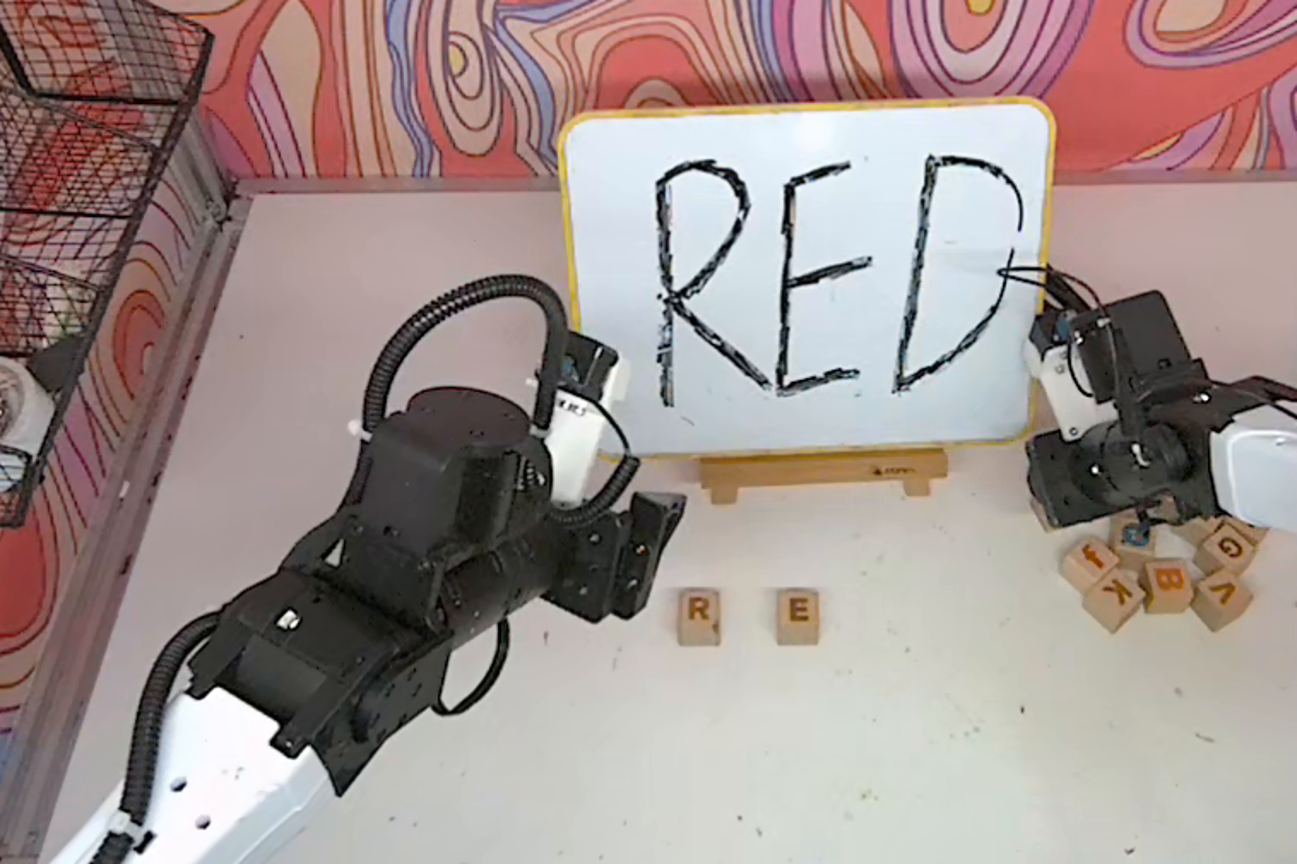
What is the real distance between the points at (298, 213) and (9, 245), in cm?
32.3
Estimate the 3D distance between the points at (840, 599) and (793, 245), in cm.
27.3
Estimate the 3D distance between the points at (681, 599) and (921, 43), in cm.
55.2
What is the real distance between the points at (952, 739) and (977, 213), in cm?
37.2
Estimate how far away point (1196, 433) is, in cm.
68.5
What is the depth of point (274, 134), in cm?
121.4
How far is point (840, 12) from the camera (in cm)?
112.7
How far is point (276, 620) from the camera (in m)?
0.520
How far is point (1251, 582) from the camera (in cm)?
95.3
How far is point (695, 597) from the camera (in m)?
0.920
